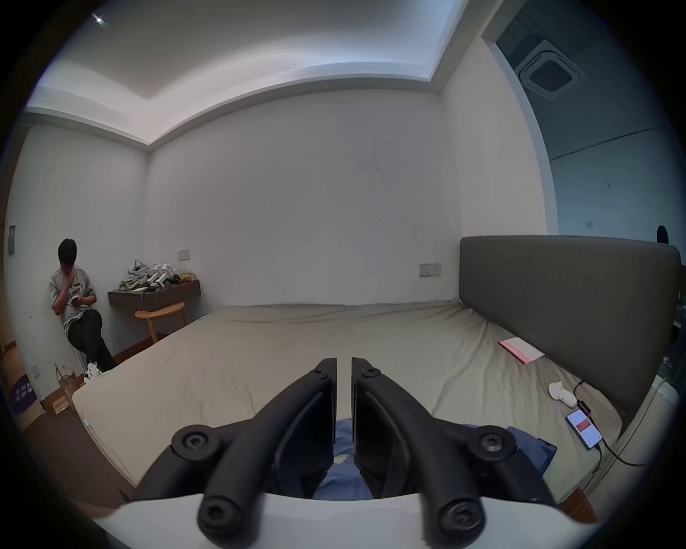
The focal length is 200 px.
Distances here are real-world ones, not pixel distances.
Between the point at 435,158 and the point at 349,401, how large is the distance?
168.2 cm

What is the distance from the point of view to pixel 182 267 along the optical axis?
1573mm

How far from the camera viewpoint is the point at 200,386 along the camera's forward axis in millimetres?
556

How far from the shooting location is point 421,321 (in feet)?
3.669

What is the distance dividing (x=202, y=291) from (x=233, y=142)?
139.4cm

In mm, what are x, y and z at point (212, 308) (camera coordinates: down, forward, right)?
(316, 1610, -1206)

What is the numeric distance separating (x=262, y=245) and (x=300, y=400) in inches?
62.37

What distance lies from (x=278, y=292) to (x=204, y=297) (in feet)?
2.548

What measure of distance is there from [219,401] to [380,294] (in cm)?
124.8

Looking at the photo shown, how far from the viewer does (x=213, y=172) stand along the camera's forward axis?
143.1 cm

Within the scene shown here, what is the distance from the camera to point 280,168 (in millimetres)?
1408

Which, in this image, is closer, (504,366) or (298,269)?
(504,366)

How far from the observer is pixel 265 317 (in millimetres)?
1288

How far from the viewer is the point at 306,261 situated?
1500mm

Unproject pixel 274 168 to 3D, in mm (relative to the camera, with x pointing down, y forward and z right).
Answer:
(-846, 1410, -542)

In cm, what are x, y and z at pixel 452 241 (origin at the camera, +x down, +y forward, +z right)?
(-25.8, 141.3, 84.3)

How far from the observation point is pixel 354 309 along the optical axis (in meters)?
1.418

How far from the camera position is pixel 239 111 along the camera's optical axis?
1336 millimetres

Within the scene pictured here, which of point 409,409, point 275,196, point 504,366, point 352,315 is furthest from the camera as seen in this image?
point 275,196

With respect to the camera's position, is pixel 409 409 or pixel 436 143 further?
pixel 436 143

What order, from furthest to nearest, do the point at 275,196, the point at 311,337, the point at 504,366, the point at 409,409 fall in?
the point at 275,196 → the point at 311,337 → the point at 504,366 → the point at 409,409

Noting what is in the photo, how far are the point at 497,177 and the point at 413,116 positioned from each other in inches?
35.94

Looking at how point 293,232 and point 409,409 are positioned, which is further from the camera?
point 293,232
